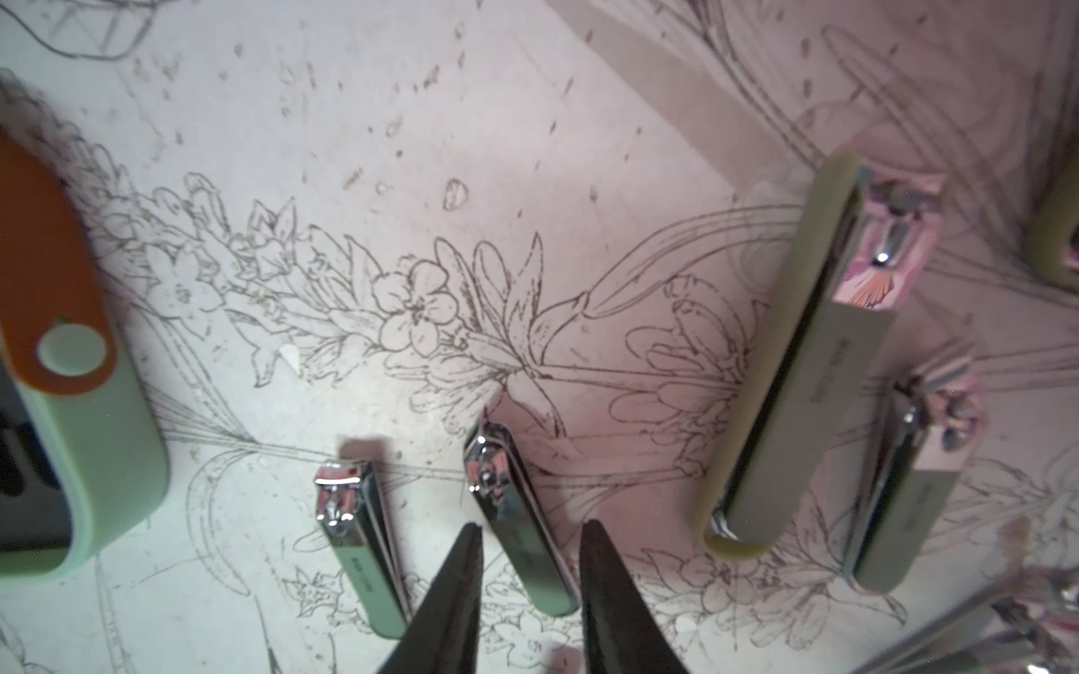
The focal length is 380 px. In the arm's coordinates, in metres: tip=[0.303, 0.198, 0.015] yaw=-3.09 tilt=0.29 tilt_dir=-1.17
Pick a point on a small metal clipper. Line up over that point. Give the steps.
Small metal clipper: pixel (508, 508)
Where the gripper would land: (533, 545)
Offset right in the image ≈ -0.005 m
Offset up in the image ≈ 0.012 m
Image right, in the arm's axes = (cos(yaw), sin(yaw)) = (cos(-3.09), sin(-3.09)) = (-0.999, -0.052)
Image up, in the arm's axes = (-sin(yaw), cos(yaw)) = (0.052, -0.999)
Move = offset right × image right + offset up × image up = -0.005 × (-0.999, -0.052) + 0.012 × (0.052, -0.999) = (0.006, -0.012) m
New position = tip + move = (0.303, 0.198) + (0.006, -0.012) = (0.309, 0.186) m
Distance to move = √(0.006² + (-0.012)²) = 0.013 m
Lined up to begin with (within 0.02 m)? 0.013 < 0.02, so yes
